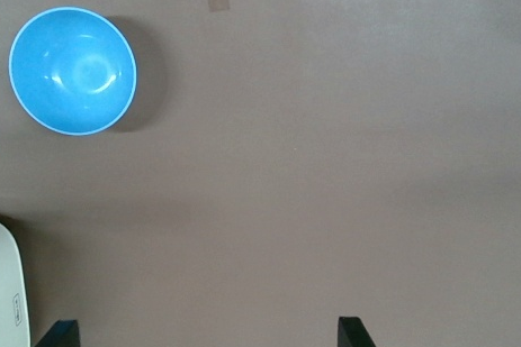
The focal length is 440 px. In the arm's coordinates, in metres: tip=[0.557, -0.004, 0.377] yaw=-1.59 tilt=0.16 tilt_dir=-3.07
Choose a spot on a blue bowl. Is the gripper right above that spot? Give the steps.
Blue bowl: pixel (73, 75)
Going straight down, the gripper lands at: (225, 135)
Offset right in the image ≈ -0.174 m
Offset up in the image ≈ 0.077 m
Image right, in the arm's axes = (cos(yaw), sin(yaw)) = (cos(-1.59), sin(-1.59)) = (-0.019, -1.000)
Image up, in the arm's axes = (-sin(yaw), cos(yaw)) = (1.000, -0.019)
Move = offset right · image right + offset up · image up = -0.174 · (-0.019, -1.000) + 0.077 · (1.000, -0.019) = (0.080, 0.173) m
Goal = tip + move = (0.557, -0.004) + (0.080, 0.173) = (0.637, 0.169) m
Length of the move = √(0.080² + 0.173²) = 0.191 m
Lined up (within 0.02 m)? 0.191 ≥ 0.02, so no
